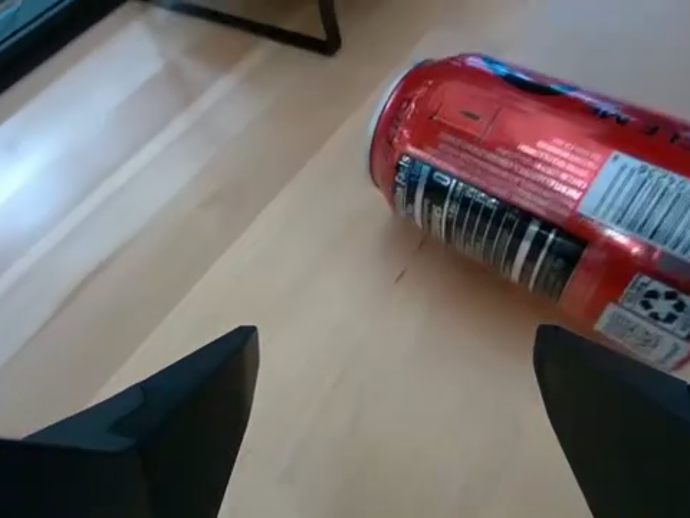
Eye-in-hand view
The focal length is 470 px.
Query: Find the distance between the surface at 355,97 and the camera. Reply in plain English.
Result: It's about 24.7 cm away.
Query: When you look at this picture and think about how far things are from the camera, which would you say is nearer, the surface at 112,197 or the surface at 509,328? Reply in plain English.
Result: The surface at 509,328 is the nearer one.
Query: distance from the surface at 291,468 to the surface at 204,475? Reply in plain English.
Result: Looks like 8.4 cm.
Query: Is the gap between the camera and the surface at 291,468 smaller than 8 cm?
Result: No.
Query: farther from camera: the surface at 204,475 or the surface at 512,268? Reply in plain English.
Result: My answer is the surface at 512,268.
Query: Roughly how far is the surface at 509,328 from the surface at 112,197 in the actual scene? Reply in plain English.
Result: Around 20.1 cm, point to point.
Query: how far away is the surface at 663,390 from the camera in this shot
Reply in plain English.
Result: Somewhere near 7.1 cm.
